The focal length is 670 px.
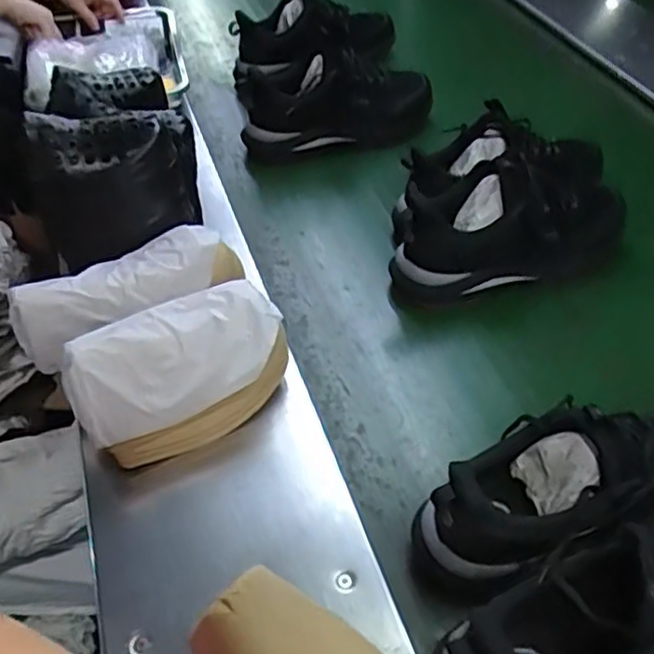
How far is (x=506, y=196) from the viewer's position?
2.549ft

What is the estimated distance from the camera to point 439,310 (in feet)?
2.688

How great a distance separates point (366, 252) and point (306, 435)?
0.331 metres

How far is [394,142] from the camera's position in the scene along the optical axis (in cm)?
107.5

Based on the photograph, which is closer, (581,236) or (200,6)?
(581,236)

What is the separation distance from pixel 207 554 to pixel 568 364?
1.591 ft

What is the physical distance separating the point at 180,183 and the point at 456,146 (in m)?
0.380

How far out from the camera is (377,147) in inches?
40.92

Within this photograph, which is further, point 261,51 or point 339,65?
point 261,51

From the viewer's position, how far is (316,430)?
0.673m

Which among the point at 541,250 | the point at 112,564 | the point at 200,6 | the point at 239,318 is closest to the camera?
the point at 112,564

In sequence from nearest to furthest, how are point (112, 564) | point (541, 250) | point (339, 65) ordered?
point (112, 564), point (541, 250), point (339, 65)

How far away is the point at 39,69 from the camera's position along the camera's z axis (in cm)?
103.6

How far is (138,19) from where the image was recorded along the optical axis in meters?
1.165

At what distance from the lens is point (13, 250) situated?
1.047 m

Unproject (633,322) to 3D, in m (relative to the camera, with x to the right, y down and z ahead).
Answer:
(0.369, -0.005, 0.805)

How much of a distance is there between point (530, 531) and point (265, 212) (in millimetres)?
588

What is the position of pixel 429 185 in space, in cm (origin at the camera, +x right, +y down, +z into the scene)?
(13.6, -18.7, 88.7)

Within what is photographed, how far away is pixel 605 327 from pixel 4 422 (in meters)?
0.873

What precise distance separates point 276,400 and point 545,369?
13.42 inches

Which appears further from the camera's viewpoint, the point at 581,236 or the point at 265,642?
the point at 581,236

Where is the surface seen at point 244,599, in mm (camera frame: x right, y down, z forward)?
(-52, 173, 426)

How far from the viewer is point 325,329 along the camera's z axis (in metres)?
0.797
